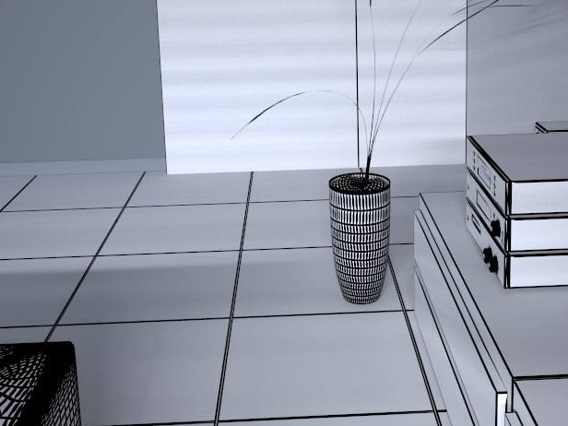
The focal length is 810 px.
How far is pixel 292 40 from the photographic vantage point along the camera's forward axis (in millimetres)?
4308

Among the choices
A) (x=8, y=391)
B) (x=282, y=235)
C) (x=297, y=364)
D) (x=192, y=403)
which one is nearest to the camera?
(x=8, y=391)

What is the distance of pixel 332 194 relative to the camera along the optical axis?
284 cm

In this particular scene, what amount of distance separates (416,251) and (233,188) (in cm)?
176

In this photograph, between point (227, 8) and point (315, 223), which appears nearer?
point (315, 223)

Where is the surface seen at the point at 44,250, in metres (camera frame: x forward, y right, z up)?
(3.59, -1.02, -0.15)

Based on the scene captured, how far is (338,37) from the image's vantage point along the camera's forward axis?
430cm

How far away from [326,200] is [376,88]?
766 millimetres

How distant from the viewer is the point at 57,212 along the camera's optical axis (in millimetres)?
4043

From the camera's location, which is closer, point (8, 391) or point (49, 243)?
point (8, 391)

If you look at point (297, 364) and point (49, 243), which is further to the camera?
point (49, 243)

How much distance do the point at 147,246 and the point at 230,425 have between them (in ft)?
4.53

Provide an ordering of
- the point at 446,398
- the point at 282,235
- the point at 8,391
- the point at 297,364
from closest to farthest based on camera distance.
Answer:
the point at 8,391 < the point at 446,398 < the point at 297,364 < the point at 282,235

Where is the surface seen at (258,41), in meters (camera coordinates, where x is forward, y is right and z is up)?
(4.31, -0.14, 0.92)

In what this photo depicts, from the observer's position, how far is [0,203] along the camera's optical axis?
4207 millimetres

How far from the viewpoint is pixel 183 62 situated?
435cm

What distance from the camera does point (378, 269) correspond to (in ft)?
9.51

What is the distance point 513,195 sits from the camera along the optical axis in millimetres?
1909

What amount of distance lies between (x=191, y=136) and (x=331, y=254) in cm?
141

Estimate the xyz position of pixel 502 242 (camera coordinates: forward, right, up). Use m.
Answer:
(1.97, 0.53, -0.07)

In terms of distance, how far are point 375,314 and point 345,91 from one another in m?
1.81

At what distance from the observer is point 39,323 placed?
296 cm

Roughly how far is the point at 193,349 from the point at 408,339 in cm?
69
